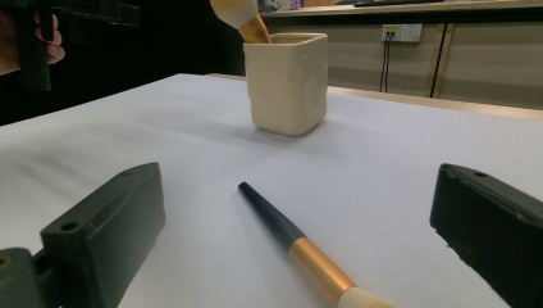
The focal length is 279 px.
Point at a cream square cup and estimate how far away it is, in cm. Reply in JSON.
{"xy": [285, 82], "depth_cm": 30.0}
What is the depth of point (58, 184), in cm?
29.1
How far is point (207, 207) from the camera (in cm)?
23.8
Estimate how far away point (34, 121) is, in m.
0.479
